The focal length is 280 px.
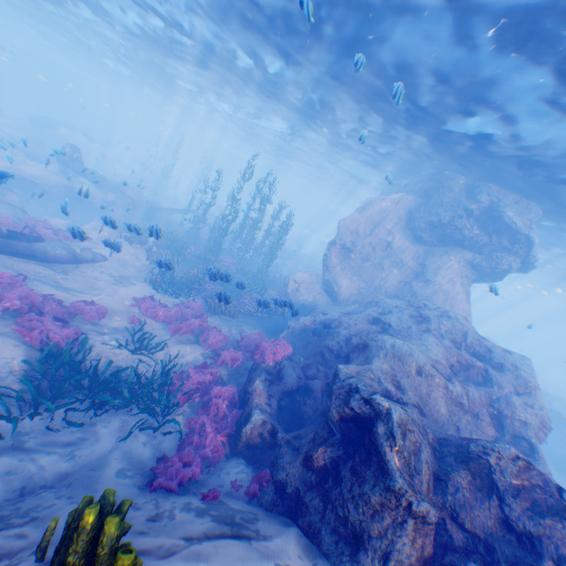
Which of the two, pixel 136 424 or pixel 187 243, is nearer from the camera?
pixel 136 424

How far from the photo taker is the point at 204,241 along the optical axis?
77.7 ft

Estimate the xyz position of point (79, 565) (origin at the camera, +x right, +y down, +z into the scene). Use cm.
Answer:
(-180, 249, 250)

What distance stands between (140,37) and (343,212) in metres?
64.9

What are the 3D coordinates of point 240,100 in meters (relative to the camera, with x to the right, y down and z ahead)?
(-3.64, -15.51, 24.03)

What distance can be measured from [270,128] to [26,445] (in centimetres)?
2967

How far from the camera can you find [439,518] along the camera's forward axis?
5.00 meters

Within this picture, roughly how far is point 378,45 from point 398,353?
1052 centimetres

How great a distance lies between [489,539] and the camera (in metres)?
4.91

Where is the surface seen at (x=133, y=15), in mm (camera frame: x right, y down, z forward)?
(-9256, -16617, 17578)

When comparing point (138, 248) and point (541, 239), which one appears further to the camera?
point (541, 239)

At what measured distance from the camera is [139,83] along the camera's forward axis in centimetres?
3919

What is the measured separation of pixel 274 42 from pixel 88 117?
2346 inches

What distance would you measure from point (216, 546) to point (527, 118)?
14381 mm

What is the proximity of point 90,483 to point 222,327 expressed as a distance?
754cm

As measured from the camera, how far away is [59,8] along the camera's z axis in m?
23.5

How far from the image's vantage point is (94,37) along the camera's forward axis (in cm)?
2720

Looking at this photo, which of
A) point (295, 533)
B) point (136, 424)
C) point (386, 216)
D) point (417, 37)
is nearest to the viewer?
point (295, 533)

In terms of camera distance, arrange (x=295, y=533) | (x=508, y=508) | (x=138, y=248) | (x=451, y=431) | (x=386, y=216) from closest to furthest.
(x=295, y=533) → (x=508, y=508) → (x=451, y=431) → (x=138, y=248) → (x=386, y=216)

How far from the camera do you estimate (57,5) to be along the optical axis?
2319cm

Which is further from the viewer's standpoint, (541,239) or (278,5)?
(541,239)

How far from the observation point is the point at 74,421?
646cm

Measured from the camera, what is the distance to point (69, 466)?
5730 millimetres
